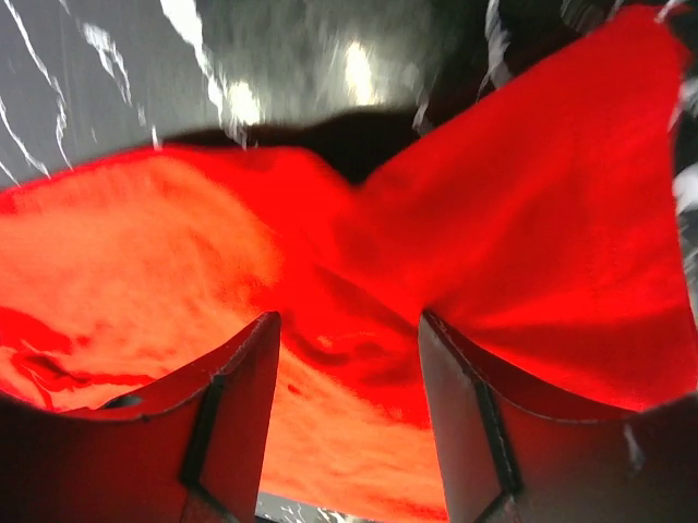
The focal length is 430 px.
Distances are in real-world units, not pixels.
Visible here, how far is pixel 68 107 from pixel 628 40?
17.2 centimetres

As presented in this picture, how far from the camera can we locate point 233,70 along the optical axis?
0.391ft

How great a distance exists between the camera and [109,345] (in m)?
0.25

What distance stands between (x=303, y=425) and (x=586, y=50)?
201 millimetres

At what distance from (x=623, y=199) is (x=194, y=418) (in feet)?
0.34

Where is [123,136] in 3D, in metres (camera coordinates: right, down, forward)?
(-0.081, -0.046, 0.150)

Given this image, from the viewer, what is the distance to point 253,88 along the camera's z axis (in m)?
0.12

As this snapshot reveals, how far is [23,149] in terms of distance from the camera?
0.578ft

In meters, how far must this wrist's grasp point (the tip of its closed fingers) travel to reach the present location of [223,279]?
0.06

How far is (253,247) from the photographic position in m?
0.15

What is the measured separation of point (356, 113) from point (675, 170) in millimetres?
76

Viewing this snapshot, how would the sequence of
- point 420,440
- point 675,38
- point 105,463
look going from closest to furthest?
point 105,463 → point 675,38 → point 420,440

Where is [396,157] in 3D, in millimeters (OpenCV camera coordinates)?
(11, -29, 114)

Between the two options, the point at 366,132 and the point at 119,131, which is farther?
the point at 119,131

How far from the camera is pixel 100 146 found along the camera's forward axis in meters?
0.16

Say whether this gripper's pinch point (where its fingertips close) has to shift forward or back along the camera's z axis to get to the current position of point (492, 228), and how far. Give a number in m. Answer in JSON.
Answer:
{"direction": "back", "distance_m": 0.033}

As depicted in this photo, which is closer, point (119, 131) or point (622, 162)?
point (622, 162)

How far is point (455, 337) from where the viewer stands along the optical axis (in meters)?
0.12

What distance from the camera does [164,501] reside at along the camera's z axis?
63 mm

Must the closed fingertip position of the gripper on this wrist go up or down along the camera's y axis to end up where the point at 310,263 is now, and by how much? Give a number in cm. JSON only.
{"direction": "up", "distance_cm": 2.0}

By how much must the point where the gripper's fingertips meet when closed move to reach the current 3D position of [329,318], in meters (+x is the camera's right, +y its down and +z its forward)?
(-0.007, 0.001, 0.014)

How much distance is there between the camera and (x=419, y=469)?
20.6cm

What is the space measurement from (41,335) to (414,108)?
288 mm

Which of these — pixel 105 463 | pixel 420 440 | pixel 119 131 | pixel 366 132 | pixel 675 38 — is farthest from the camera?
pixel 420 440

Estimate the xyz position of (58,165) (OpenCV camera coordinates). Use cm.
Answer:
(-12.1, -4.2, 17.4)
